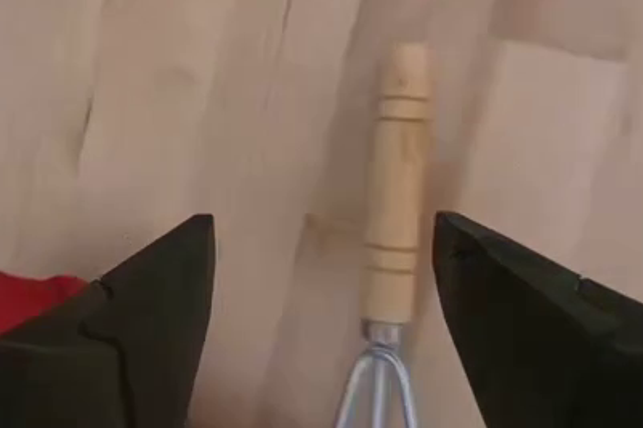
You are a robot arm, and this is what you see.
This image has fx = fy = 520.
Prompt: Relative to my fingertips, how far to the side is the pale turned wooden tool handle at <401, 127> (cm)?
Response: Close to 3.1 centimeters to the right.

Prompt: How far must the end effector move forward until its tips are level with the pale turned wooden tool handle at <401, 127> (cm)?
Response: 6.9 centimeters more.

